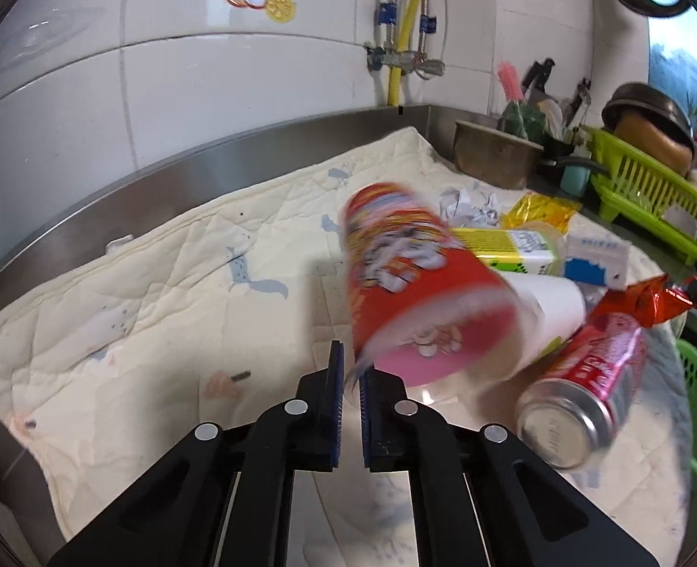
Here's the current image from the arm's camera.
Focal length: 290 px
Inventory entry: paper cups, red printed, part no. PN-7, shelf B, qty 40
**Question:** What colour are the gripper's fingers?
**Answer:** Black

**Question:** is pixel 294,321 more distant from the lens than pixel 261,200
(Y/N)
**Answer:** N.

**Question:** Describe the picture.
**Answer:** A black gripper holds a red patterned paper cup over a cream quilted cloth, with a drink can, wrappers and other litter beside it and a pot and green basket behind.

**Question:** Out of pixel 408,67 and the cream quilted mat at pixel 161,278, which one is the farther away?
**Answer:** Pixel 408,67.

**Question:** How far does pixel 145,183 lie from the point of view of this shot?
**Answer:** 17.0 centimetres.

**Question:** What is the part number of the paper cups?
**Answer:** PN-7

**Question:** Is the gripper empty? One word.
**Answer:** No

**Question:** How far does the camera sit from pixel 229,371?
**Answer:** 17.4 centimetres.

